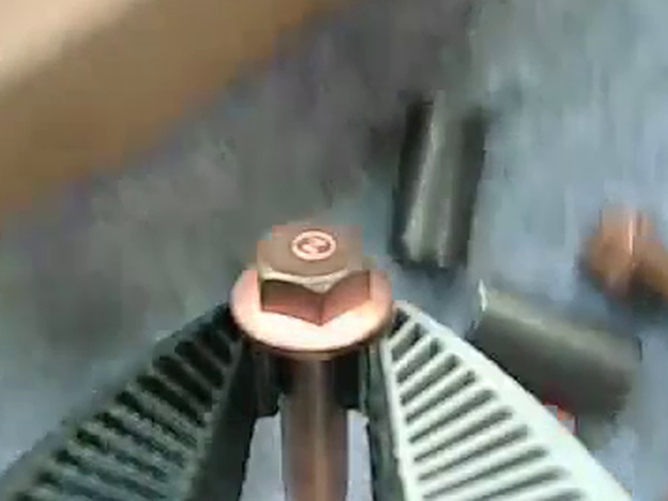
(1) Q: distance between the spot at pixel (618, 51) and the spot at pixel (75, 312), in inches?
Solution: Around 5.4 inches.
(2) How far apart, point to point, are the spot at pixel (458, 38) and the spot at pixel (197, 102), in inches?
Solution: Around 2.5 inches.
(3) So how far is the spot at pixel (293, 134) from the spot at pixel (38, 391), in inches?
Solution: Around 3.2 inches.
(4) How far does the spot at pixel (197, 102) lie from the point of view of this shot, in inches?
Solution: It's about 7.8 inches away.
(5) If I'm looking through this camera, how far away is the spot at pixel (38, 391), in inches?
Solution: Estimated at 7.6 inches.
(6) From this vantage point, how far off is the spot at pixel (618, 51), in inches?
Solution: Estimated at 7.6 inches.
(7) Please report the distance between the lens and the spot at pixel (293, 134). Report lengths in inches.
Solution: 7.7 inches, roughly.
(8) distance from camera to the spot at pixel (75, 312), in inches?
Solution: It's roughly 7.7 inches from the lens.
